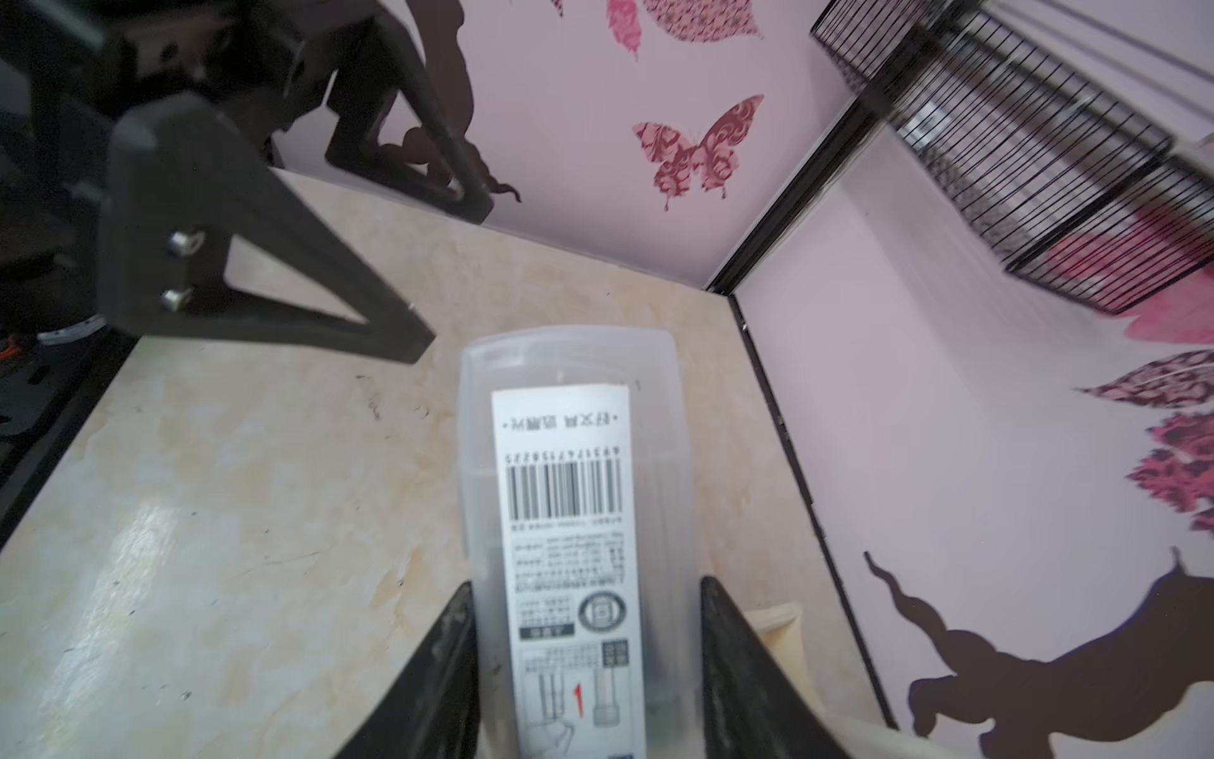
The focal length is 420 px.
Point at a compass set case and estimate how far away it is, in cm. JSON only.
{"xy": [570, 460], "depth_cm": 7.4}
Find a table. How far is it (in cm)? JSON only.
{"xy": [150, 539], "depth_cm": 28.7}
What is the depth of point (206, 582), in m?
0.29
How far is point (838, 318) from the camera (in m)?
0.59
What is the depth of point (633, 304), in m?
0.64
